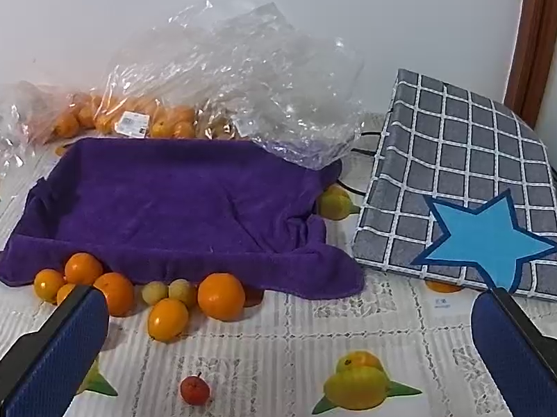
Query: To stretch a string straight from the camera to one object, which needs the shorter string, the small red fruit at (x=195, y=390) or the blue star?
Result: The small red fruit.
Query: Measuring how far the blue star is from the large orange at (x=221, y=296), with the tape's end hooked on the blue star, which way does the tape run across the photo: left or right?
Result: Left.
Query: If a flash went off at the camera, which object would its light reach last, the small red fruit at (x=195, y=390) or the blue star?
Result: The blue star.
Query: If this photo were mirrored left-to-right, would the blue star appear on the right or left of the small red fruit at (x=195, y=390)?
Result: Left.
